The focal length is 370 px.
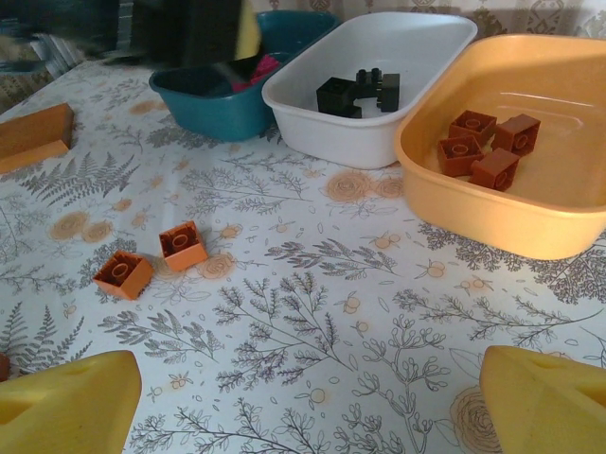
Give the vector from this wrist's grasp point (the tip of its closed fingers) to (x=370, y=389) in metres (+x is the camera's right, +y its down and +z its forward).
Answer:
(0.039, 0.065, 0.133)

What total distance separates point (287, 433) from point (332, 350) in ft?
0.19

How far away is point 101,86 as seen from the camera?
62.8cm

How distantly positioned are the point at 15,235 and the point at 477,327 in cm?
44.7

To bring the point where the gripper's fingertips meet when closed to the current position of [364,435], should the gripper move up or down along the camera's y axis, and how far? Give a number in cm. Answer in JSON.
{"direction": "down", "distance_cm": 8.4}

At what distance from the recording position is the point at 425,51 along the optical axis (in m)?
0.47

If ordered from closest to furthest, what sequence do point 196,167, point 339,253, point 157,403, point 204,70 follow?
point 157,403, point 339,253, point 196,167, point 204,70

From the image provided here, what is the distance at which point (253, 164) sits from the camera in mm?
404

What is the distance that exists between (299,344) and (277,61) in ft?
1.35

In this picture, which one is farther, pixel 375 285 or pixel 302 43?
pixel 302 43

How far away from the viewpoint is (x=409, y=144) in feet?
1.00

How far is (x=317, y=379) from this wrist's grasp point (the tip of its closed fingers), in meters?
0.15

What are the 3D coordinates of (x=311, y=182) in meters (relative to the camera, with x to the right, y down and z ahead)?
(0.005, -0.044, 0.369)

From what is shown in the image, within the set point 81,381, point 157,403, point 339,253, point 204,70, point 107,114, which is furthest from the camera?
point 107,114

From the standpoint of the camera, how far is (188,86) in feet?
1.62

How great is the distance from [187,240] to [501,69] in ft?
1.20

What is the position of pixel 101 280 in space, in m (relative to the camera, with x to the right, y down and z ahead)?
(-0.164, 0.043, 0.295)

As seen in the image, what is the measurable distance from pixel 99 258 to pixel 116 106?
1.065ft

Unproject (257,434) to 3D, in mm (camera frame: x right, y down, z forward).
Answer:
(-29, 124, 219)

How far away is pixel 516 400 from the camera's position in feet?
0.26

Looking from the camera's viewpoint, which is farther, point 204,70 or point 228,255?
point 204,70

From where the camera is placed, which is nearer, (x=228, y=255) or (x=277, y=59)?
(x=228, y=255)

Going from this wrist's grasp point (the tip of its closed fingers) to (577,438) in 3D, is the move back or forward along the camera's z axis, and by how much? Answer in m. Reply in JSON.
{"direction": "back", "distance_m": 0.031}

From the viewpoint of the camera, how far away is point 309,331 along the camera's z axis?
0.26m

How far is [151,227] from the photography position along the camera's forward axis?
14.20 inches

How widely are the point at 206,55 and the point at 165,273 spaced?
0.610 ft

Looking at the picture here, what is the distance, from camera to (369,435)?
20.9cm
